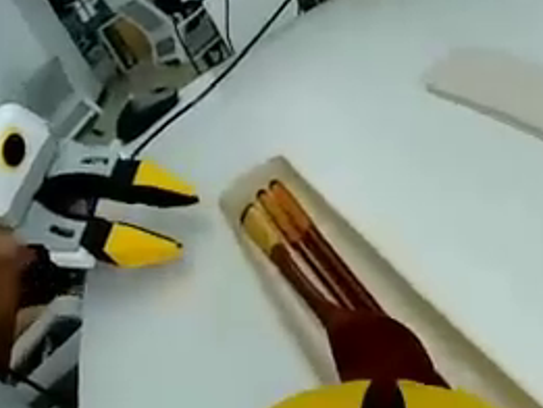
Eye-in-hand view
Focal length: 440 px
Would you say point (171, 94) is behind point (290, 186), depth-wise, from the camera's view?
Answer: Yes
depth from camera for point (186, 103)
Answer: 21.6 inches
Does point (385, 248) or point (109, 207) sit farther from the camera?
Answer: Point (109, 207)
